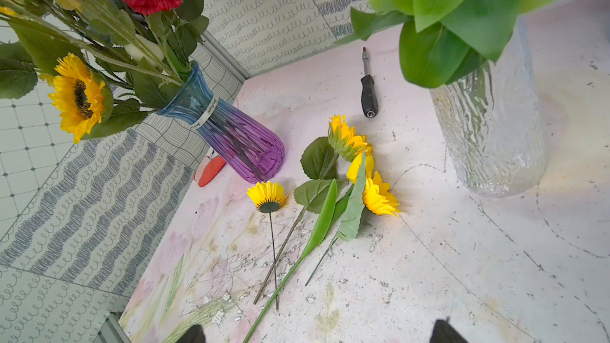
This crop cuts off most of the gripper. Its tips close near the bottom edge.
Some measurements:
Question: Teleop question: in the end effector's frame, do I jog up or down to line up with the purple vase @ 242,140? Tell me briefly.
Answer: Move down.

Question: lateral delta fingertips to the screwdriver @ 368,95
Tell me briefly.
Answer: Should be 8.7 centimetres right.

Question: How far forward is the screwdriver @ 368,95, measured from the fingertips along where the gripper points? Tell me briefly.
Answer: 40.9 centimetres.

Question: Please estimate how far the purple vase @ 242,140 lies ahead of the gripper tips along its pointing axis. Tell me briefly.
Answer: The purple vase @ 242,140 is 40.9 centimetres ahead.

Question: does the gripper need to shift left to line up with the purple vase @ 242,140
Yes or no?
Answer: yes

